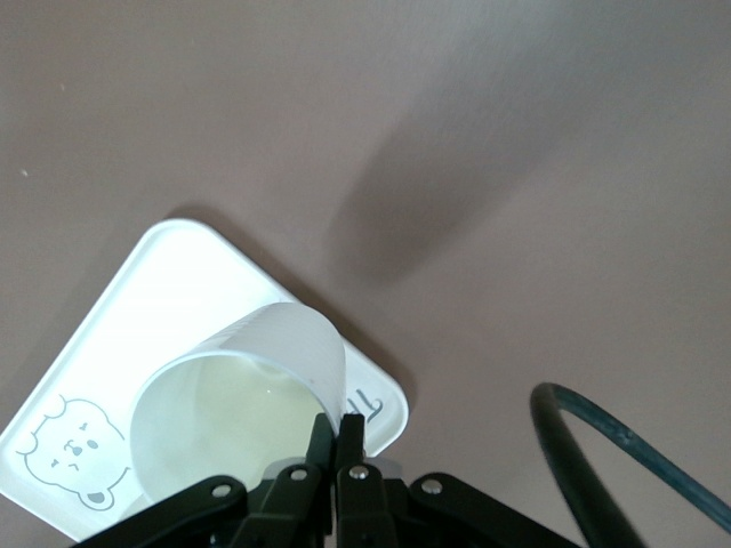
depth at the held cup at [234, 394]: 20.9 centimetres
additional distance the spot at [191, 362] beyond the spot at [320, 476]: 6.5 centimetres
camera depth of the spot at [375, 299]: 29.6 centimetres
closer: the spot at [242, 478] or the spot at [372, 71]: the spot at [242, 478]
